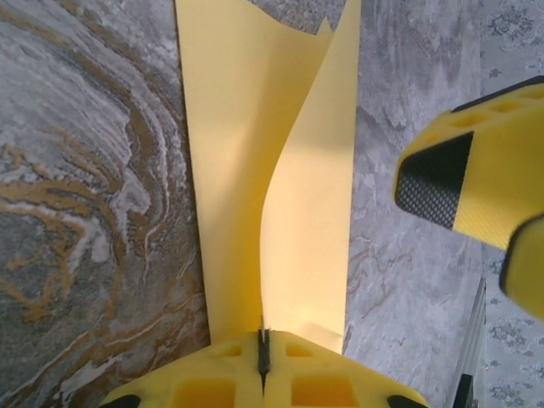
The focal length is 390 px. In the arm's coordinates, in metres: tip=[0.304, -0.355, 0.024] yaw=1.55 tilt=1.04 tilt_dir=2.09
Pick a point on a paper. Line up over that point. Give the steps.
Paper: at (270, 88)
Where the gripper would land: (228, 346)
Error right in the image ≈ 0.012 m
Error up in the image ≈ 0.067 m
Image right, in the arm's axes = (cos(yaw), sin(yaw)) = (cos(1.55), sin(1.55)) = (0.021, 1.000)
Image up, in the arm's axes = (-sin(yaw), cos(yaw)) = (-1.000, 0.021)
Move = error right × image right + error up × image up = 0.012 × (0.021, 1.000) + 0.067 × (-1.000, 0.021) = (-0.067, 0.013) m
Goal = tip + move = (0.304, -0.355) + (-0.067, 0.013) = (0.237, -0.342) m
Distance to move = √((-0.067)² + 0.013²) = 0.068 m
Lined up already (within 0.02 m)? 0.068 ≥ 0.02, so no
